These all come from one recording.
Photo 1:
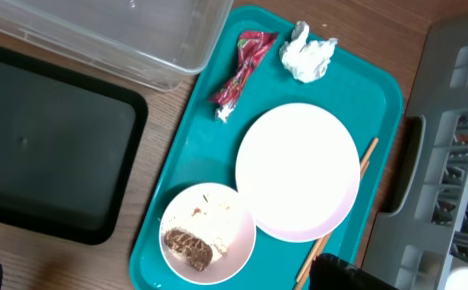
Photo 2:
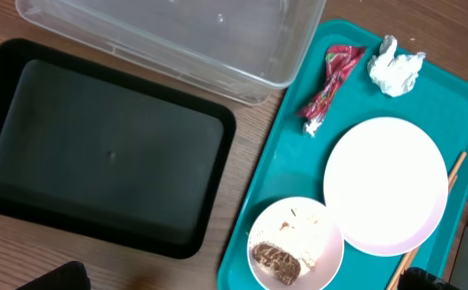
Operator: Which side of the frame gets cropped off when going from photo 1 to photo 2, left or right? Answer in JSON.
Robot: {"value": "right"}
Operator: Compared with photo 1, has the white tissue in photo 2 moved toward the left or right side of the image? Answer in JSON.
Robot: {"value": "right"}
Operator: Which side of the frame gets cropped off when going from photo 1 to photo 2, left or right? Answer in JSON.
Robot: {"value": "right"}
